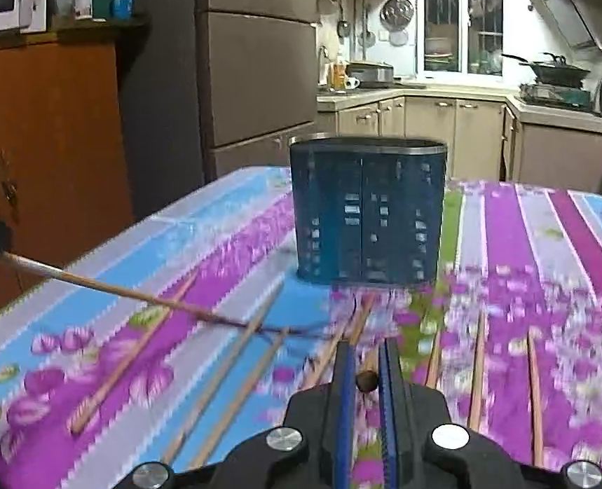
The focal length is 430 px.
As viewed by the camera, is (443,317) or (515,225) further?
(515,225)

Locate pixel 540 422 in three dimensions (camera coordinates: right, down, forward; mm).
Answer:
(154, 119, 234)

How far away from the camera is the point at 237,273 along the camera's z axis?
0.478 meters

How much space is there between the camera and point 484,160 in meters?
3.022

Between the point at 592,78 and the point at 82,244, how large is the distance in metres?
2.586

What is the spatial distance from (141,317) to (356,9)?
3.628 metres

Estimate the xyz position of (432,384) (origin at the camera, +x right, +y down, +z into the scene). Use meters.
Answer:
(0.093, 0.102, 0.288)

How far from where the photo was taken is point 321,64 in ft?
9.382

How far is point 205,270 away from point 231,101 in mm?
713

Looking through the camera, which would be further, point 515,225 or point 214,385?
point 515,225

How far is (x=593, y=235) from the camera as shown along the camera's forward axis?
51.1 cm

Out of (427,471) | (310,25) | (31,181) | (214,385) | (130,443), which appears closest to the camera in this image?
(427,471)

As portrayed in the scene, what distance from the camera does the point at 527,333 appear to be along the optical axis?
0.331 meters

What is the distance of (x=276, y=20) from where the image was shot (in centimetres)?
116.5

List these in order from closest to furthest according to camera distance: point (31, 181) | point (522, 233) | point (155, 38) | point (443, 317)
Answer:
point (443, 317) → point (522, 233) → point (31, 181) → point (155, 38)

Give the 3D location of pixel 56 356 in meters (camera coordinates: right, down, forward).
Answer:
(-0.236, 0.102, 0.350)

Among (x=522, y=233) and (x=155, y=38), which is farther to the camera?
(x=155, y=38)

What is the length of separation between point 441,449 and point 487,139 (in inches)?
129.05

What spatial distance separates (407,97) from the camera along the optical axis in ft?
10.210

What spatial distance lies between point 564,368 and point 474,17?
12.276ft

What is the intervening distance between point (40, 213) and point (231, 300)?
0.716 m

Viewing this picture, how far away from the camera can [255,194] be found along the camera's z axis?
2.479 feet

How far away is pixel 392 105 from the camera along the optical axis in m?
2.766
